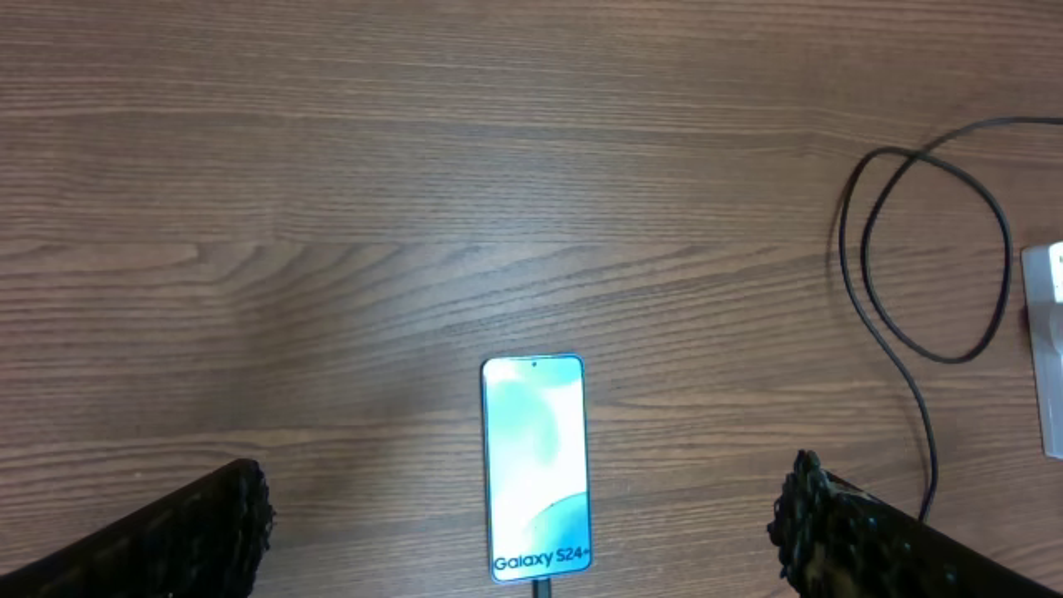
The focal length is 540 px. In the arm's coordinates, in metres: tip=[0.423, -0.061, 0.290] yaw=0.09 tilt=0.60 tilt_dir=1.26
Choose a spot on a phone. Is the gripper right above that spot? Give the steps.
Phone: at (533, 384)
Where the gripper would land: (422, 383)
Error right in the picture ≈ 0.079 m
Error up in the picture ≈ -0.001 m
Picture right, in the arm's axes = (cos(yaw), sin(yaw)) = (cos(0.09), sin(0.09)) = (0.996, 0.090)
Picture up, in the arm's axes = (-sin(yaw), cos(yaw)) = (-0.090, 0.996)
Move = error right × picture right + error up × picture up = 0.079 × (0.996, 0.090) + (-0.001) × (-0.090, 0.996) = (0.079, 0.006) m
Target = tip + move = (0.423, -0.061) + (0.079, 0.006) = (0.502, -0.055) m
Distance to move = √(0.079² + 0.006²) = 0.079 m
Lined up (within 0.02 m)? 0.079 ≥ 0.02, so no
